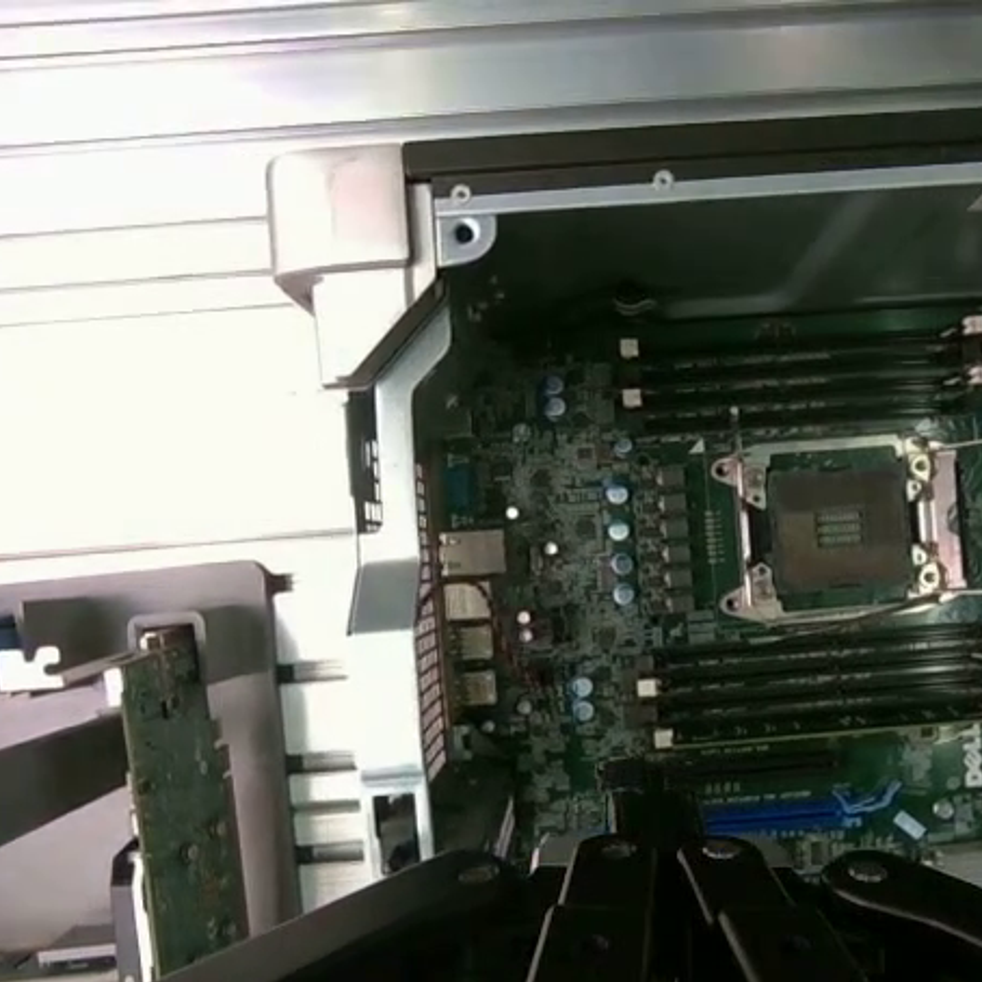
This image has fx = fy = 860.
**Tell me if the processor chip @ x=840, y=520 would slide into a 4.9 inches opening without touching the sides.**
yes

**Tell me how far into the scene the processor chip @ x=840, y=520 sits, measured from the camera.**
roughly 35.5 centimeters

